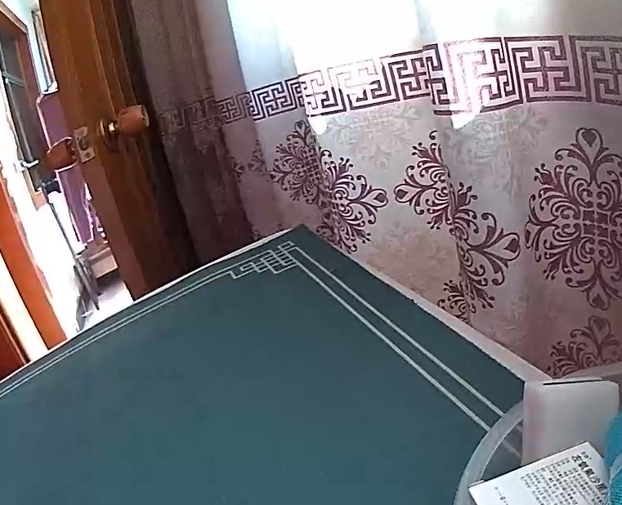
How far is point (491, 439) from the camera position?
0.229 m

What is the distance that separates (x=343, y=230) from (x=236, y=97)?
1.610 ft

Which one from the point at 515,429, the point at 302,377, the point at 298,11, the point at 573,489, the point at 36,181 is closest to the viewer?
the point at 573,489

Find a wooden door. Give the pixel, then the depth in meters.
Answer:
(89, 105), 0.763 meters

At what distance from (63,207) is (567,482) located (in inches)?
129.86

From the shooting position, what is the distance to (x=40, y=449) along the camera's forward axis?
39.8 cm

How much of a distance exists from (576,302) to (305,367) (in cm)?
22.8

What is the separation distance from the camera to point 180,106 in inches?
41.03

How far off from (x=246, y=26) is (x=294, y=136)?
19.5cm

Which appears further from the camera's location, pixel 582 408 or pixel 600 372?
pixel 600 372

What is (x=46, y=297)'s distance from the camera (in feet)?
8.067

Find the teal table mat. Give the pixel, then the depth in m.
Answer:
(187, 431), 0.358 m

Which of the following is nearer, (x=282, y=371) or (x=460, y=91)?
(x=460, y=91)

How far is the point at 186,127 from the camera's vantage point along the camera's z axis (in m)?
1.057

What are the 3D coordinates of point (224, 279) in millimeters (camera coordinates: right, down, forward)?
(-101, 27, 586)

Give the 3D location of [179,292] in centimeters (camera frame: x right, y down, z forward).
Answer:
(-15.8, 4.1, 59.3)

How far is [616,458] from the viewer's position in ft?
0.504

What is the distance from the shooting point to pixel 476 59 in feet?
0.938

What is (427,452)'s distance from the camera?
27.4 cm
